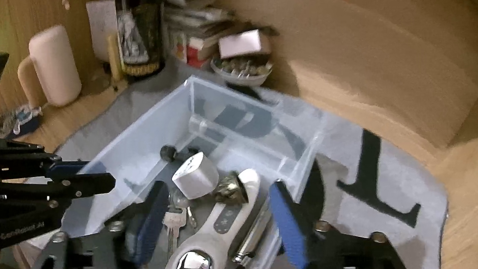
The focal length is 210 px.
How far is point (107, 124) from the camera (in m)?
0.284
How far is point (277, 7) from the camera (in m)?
0.306
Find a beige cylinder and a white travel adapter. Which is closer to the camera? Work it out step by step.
Beige cylinder: at (54, 64), depth ≈ 26.5 cm
White travel adapter: at (195, 177), depth ≈ 18.7 cm
Comparison: 18.7 < 26.5
Answer: white travel adapter
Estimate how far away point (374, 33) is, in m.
0.233
